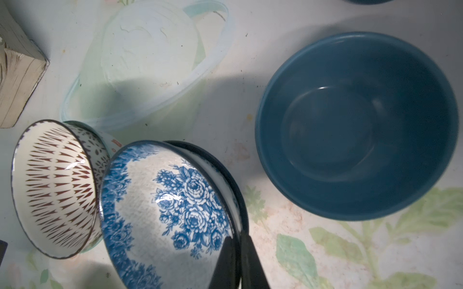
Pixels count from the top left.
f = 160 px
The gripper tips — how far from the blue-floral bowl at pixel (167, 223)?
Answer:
7.2 cm
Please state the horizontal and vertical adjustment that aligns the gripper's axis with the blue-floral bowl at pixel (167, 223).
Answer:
Left by 5.6 cm, down by 2.8 cm
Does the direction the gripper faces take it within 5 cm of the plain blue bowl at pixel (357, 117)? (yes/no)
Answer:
No
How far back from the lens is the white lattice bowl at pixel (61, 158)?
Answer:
17.3 cm
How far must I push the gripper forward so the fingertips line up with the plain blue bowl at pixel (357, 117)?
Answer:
7.5 cm
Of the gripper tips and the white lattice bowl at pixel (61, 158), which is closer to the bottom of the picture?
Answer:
The gripper tips
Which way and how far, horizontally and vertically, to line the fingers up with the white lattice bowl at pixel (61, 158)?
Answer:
Left by 18.3 cm, up by 0.2 cm
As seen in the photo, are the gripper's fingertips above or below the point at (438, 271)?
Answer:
Above
